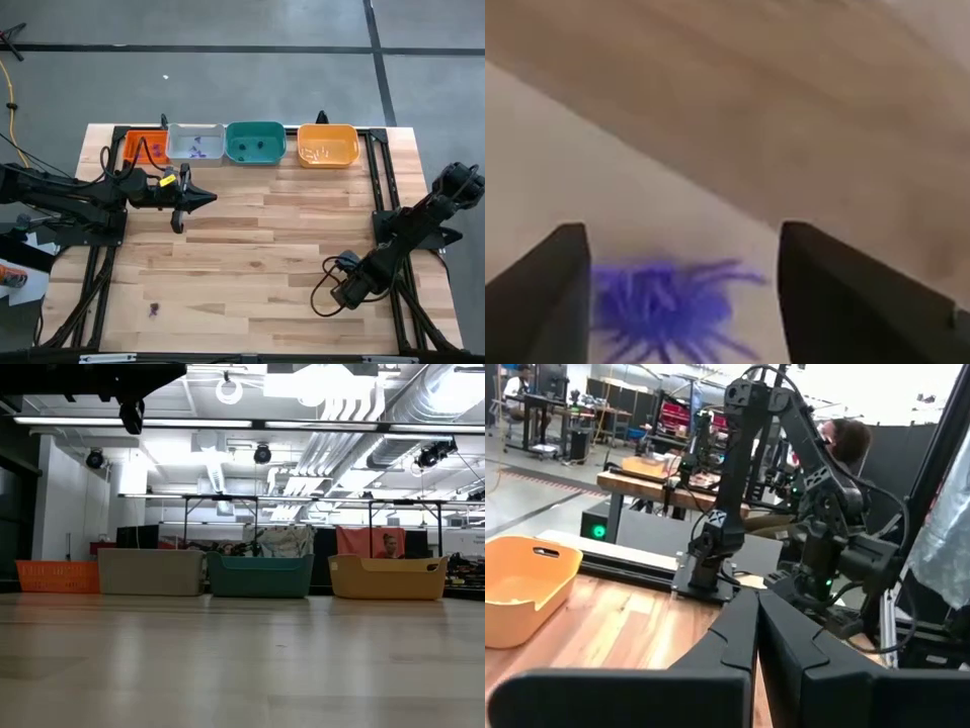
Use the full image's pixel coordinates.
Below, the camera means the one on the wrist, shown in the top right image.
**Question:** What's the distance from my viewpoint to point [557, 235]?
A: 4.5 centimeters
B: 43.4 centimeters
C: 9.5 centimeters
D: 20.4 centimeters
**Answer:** C

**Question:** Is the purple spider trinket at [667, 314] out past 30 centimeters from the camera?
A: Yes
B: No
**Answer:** B

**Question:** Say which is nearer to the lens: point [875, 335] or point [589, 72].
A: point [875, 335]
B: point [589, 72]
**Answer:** A

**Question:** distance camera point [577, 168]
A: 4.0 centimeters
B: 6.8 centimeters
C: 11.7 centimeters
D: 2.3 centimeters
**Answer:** C

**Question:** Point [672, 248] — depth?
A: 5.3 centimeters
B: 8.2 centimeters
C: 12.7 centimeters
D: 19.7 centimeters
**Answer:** C

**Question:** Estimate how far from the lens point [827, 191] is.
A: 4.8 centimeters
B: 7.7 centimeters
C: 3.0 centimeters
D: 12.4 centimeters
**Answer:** D

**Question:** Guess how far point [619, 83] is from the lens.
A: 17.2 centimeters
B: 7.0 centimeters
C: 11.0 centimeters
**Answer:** C

